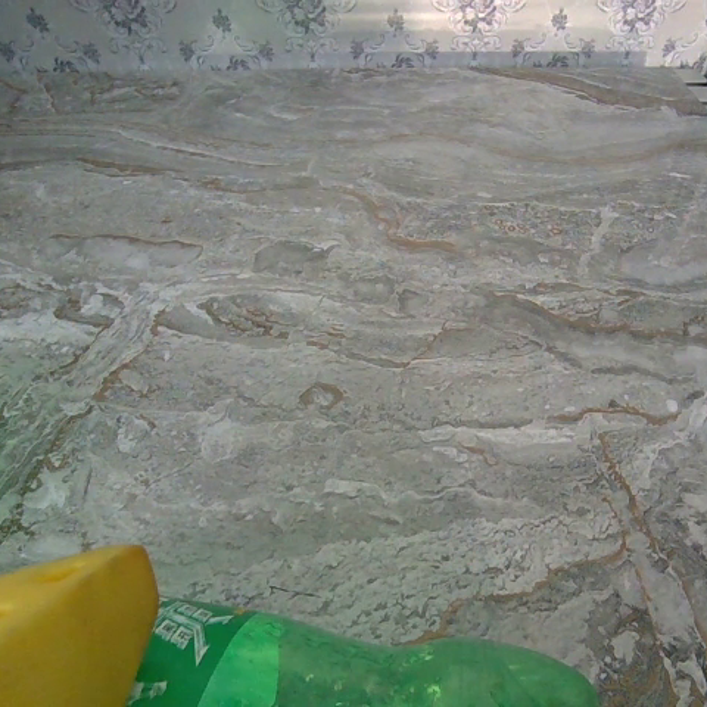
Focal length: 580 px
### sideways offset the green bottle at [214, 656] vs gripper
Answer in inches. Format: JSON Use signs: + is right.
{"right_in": -1.5}

